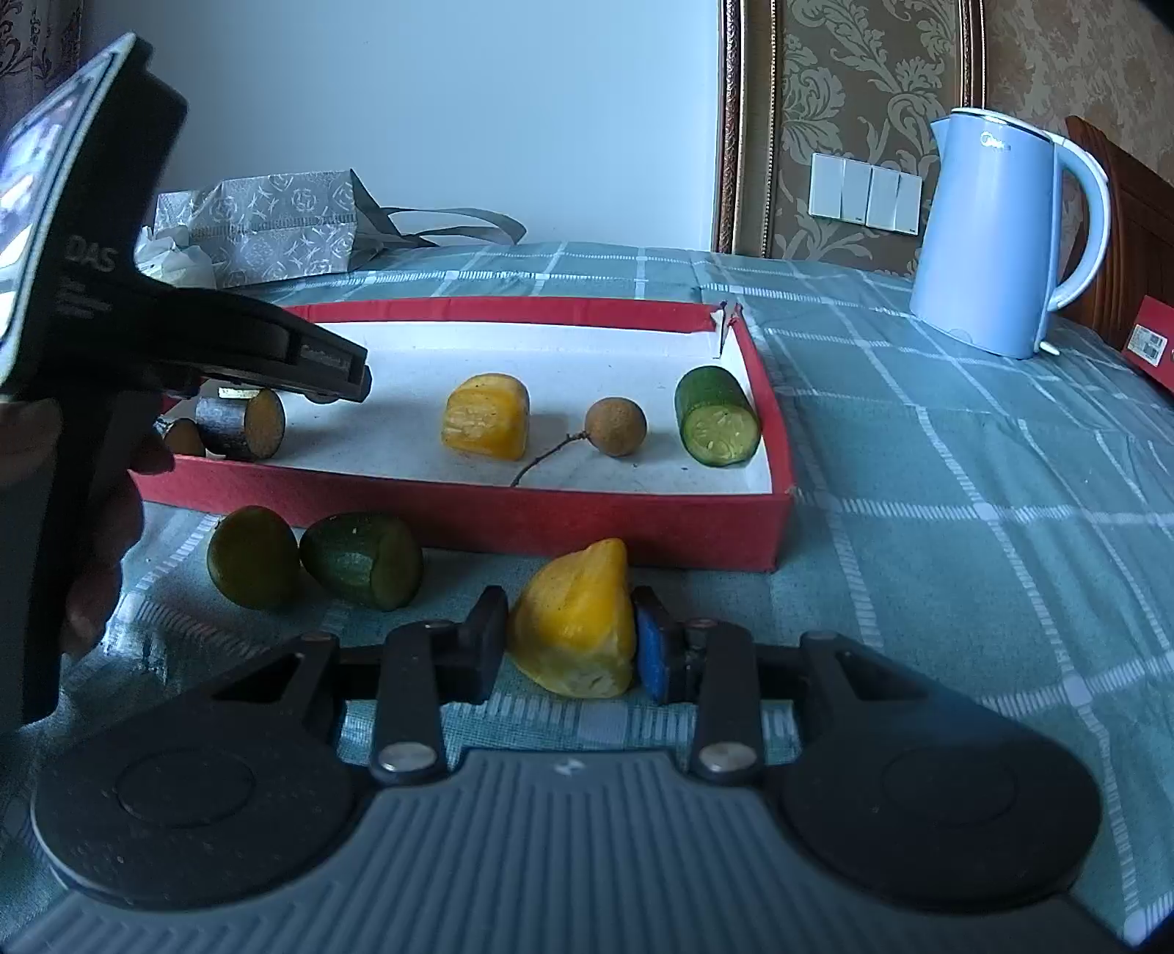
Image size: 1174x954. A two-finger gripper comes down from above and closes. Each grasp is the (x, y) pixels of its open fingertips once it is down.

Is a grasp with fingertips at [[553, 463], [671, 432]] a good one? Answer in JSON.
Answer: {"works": false, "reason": "blocked"}

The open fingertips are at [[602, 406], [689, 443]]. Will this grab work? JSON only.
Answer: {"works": false, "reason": "misses"}

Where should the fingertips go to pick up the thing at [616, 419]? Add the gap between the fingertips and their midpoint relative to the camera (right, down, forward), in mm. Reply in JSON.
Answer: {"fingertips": [[567, 424], [655, 467]], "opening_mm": 51, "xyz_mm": [19, -10, 243]}

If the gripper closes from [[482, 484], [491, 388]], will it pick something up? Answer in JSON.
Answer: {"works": true}

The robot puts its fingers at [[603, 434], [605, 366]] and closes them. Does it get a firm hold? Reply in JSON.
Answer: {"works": false, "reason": "misses"}

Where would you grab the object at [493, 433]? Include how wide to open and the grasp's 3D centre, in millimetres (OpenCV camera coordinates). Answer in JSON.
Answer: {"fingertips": [[428, 426], [553, 433]], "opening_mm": 61, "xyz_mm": [-36, -18, 253]}

